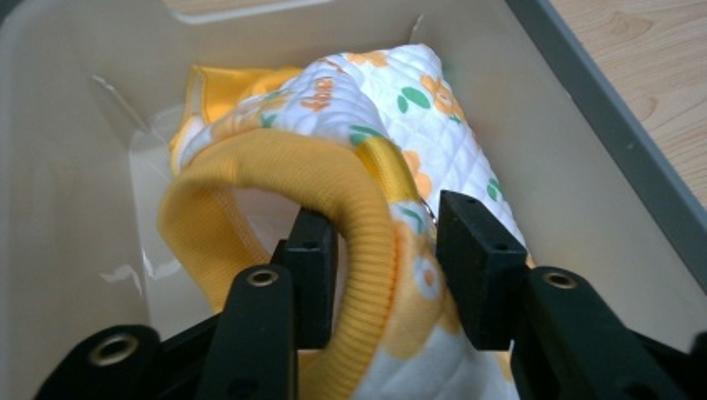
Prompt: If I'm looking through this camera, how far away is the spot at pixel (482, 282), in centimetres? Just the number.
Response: 7.6

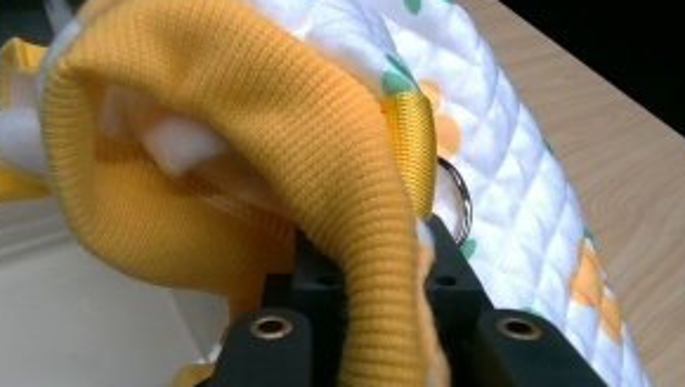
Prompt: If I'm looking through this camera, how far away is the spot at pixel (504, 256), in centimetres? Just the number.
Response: 12.3

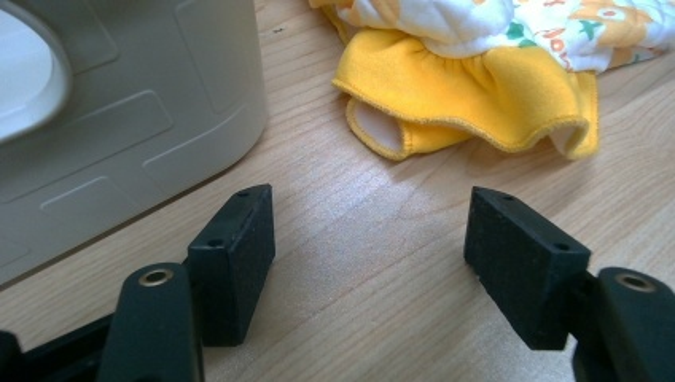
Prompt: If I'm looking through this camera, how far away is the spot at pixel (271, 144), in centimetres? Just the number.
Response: 12.8

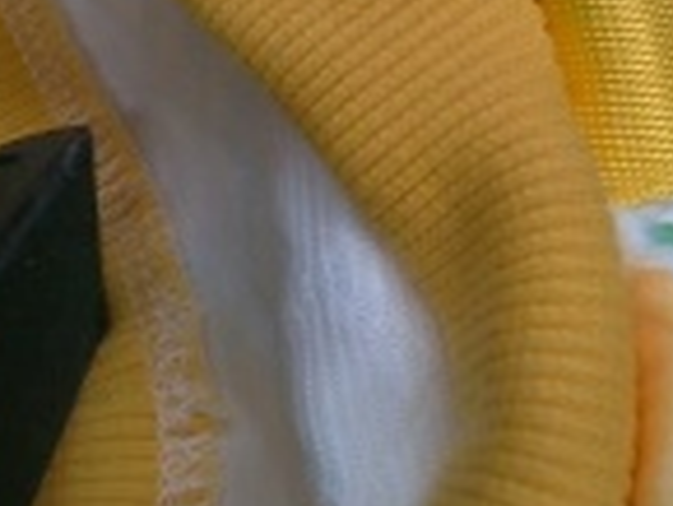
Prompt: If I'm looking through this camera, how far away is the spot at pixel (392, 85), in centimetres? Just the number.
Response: 6.9

